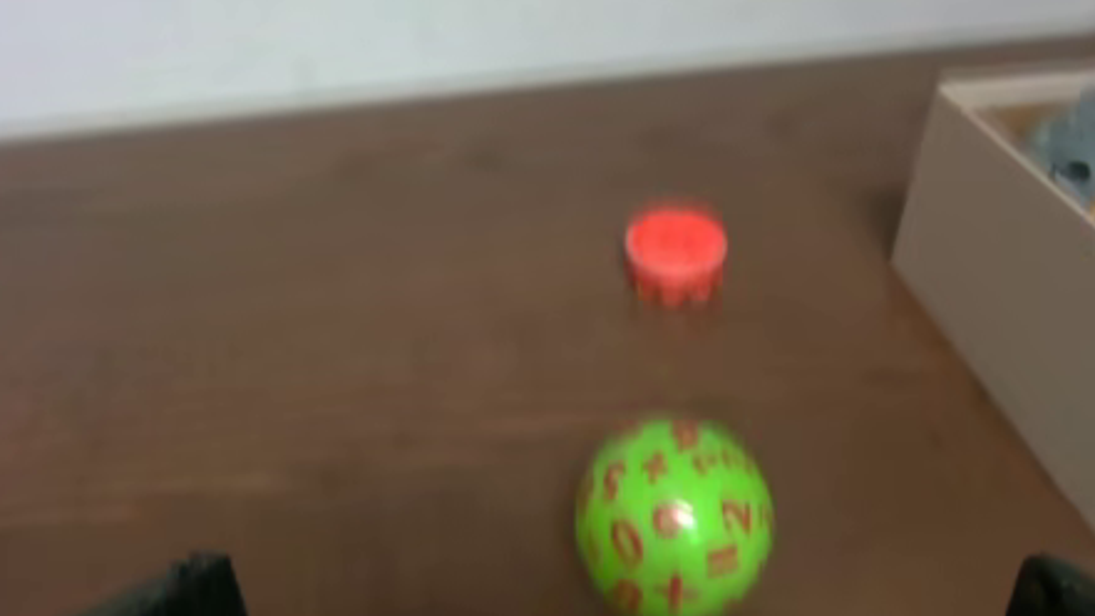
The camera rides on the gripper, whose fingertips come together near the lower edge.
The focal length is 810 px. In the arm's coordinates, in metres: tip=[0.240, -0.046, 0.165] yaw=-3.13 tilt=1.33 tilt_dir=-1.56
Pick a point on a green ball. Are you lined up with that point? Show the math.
Green ball: pixel (671, 498)
Where the gripper would land, going straight down: below the image
Gap right in the image ≈ 0.020 m
Gap up in the image ≈ 0.097 m
Image right, in the arm's axes = (cos(yaw), sin(yaw)) = (cos(-3.13), sin(-3.13)) = (-1.000, -0.012)
Image up, in the arm's axes = (-sin(yaw), cos(yaw)) = (0.012, -1.000)
Move = gap right × image right + gap up × image up = 0.020 × (-1.000, -0.012) + 0.097 × (0.012, -1.000) = (-0.019, -0.097) m
Target = tip + move = (0.240, -0.046) + (-0.019, -0.097) = (0.221, -0.143) m
Distance to move = √((-0.019)² + (-0.097)²) = 0.099 m
Lined up (within 0.02 m)? 0.099 ≥ 0.02, so no
